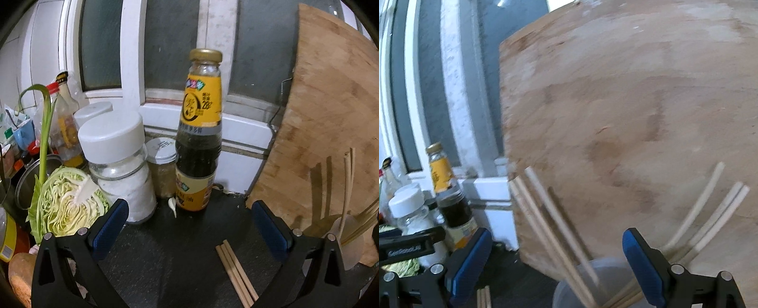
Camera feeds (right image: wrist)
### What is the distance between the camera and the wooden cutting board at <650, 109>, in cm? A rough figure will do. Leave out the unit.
15

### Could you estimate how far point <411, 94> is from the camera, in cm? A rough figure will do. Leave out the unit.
31

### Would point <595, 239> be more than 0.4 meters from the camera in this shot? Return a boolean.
false

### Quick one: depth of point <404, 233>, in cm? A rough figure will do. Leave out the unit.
24

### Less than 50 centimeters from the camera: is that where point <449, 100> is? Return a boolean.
true

